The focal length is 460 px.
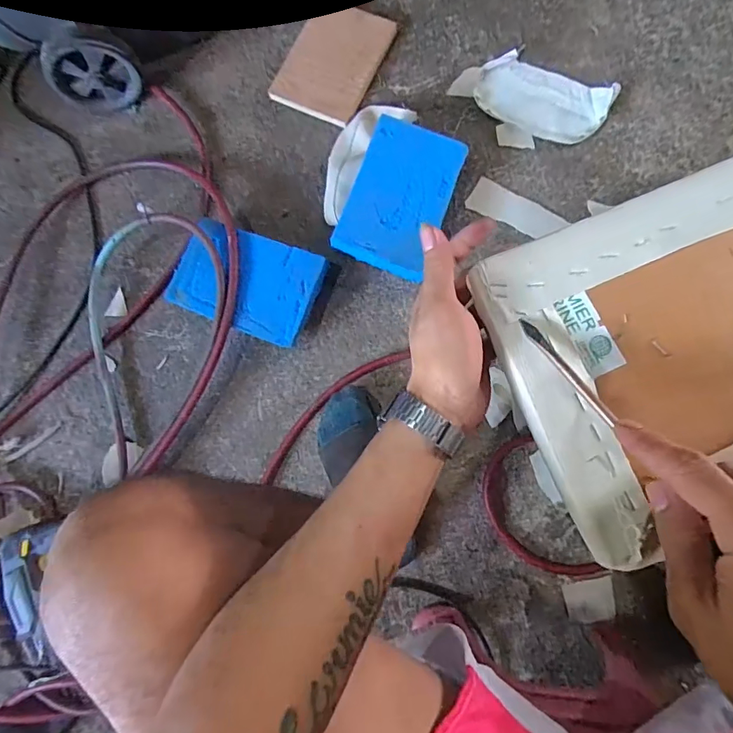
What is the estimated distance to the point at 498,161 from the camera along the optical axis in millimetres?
728

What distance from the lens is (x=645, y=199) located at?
0.281 meters

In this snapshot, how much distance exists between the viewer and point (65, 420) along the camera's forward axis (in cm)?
72.5

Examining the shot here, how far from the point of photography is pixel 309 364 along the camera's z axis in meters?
0.701

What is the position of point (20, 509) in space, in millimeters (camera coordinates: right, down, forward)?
(-530, 218, 705)

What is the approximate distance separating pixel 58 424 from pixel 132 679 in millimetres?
606

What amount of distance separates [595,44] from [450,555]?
0.835 metres

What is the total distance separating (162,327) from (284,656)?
62.2 centimetres

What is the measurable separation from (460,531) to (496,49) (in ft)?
2.506

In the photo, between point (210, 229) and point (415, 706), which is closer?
point (415, 706)

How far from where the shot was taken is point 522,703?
0.399 m

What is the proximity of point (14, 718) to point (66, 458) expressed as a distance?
352 mm

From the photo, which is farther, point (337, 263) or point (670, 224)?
point (337, 263)

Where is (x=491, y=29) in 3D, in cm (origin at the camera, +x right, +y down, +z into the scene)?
(20.7, -55.8, 76.3)

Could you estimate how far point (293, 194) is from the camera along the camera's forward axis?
756 mm

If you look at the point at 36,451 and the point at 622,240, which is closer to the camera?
the point at 622,240

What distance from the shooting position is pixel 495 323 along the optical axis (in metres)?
0.280

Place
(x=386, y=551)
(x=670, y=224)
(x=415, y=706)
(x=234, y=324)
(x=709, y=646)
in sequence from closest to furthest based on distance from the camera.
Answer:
(x=709, y=646)
(x=386, y=551)
(x=670, y=224)
(x=415, y=706)
(x=234, y=324)

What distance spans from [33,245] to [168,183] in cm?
24.2

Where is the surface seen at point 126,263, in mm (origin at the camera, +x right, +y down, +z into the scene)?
(-389, -166, 747)

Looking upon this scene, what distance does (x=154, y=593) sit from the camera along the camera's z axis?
24.0 centimetres

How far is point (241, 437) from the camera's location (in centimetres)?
69.6

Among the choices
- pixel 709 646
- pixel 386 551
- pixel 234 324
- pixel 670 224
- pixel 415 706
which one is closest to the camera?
pixel 709 646
